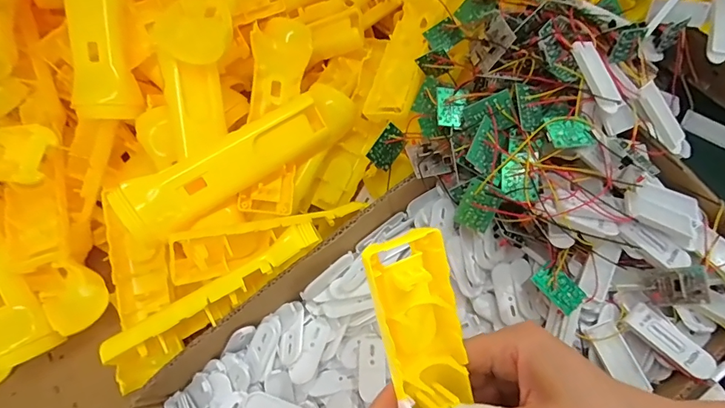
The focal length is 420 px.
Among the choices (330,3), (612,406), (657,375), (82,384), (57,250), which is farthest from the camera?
(330,3)

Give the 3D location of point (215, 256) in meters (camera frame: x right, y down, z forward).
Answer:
(-0.111, 0.040, 0.326)

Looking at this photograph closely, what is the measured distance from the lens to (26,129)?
30.8 cm

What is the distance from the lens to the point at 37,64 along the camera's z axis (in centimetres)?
39.0

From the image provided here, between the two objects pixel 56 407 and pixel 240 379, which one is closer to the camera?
pixel 240 379

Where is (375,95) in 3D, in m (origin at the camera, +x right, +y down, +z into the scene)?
(0.012, -0.095, 0.374)

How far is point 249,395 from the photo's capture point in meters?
0.310

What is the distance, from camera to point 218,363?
324 millimetres

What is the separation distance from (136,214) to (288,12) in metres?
0.257

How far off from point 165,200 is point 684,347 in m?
0.370

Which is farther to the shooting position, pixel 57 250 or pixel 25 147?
pixel 57 250

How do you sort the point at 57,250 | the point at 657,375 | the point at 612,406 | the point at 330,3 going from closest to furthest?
the point at 612,406
the point at 657,375
the point at 57,250
the point at 330,3

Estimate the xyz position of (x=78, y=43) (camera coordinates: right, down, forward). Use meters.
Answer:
(-0.222, -0.125, 0.348)

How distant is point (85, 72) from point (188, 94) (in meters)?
0.086

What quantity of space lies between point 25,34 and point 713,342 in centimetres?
62.1

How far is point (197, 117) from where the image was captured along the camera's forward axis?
0.335 meters

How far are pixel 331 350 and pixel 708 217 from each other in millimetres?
300

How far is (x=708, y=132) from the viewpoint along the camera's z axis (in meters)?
0.412

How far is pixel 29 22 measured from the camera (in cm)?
41.4

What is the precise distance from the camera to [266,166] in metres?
0.341

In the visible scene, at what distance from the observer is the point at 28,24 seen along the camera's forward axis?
0.413m

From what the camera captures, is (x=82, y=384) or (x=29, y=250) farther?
(x=82, y=384)

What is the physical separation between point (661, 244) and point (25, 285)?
19.02 inches
